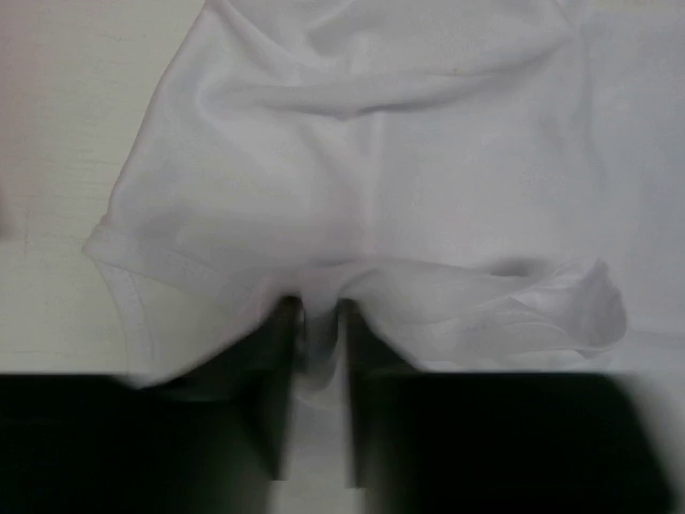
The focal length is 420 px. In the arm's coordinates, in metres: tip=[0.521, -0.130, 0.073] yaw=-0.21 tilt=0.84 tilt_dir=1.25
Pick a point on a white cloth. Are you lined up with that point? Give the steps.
White cloth: at (377, 152)
Going straight down, the gripper lands at: (312, 294)
Gap right in the image ≈ 0.031 m
Gap up in the image ≈ 0.065 m
Image right, in the arm's axes = (cos(yaw), sin(yaw)) = (cos(-0.21), sin(-0.21)) = (0.978, -0.208)
Image up, in the arm's axes = (-sin(yaw), cos(yaw)) = (0.208, 0.978)
Move = gap right * image right + gap up * image up = 0.031 * (0.978, -0.208) + 0.065 * (0.208, 0.978) = (0.044, 0.057) m
Goal = tip + move = (0.521, -0.130) + (0.044, 0.057) = (0.565, -0.073) m
Length of the move = sqrt(0.044^2 + 0.057^2) = 0.072 m
Lined up (within 0.02 m)? 0.072 >= 0.02, so no
